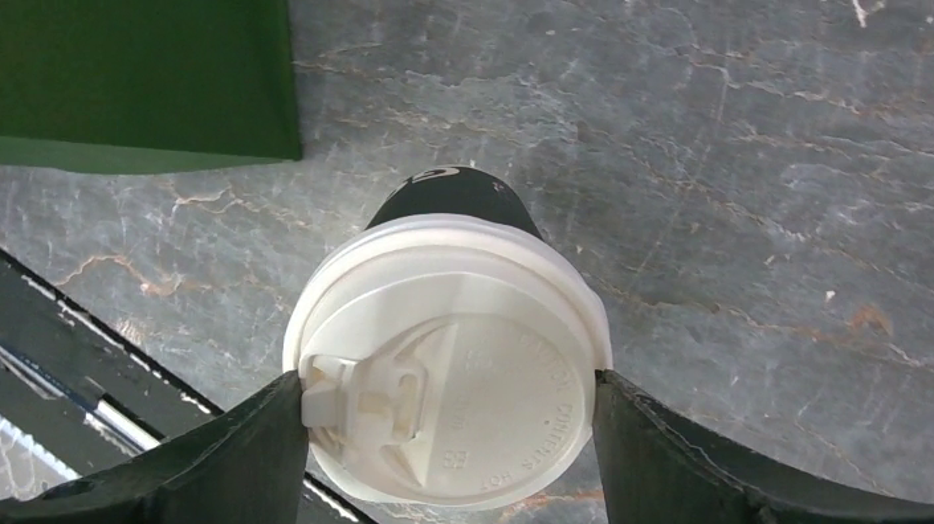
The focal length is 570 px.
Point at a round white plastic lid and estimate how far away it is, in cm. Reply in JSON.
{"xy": [447, 332], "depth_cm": 13.5}
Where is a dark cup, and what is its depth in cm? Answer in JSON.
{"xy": [451, 189], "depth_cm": 19.6}
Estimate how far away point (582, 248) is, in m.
0.304
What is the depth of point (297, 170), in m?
0.334
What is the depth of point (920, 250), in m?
0.266
